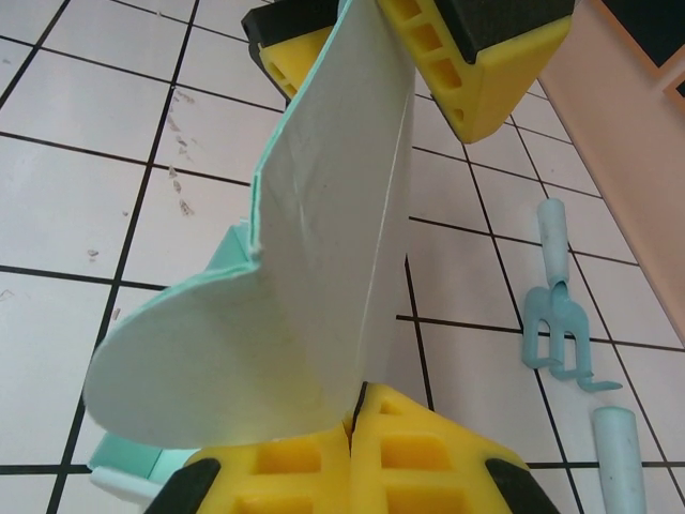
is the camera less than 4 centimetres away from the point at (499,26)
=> No
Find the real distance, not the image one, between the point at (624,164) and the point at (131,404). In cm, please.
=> Around 63.2 centimetres
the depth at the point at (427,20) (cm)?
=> Around 10.9 centimetres
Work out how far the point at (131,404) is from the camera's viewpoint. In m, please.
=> Around 0.067 metres
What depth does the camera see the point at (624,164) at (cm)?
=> Around 53.7 centimetres
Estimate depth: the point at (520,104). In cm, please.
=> Around 58.5 centimetres
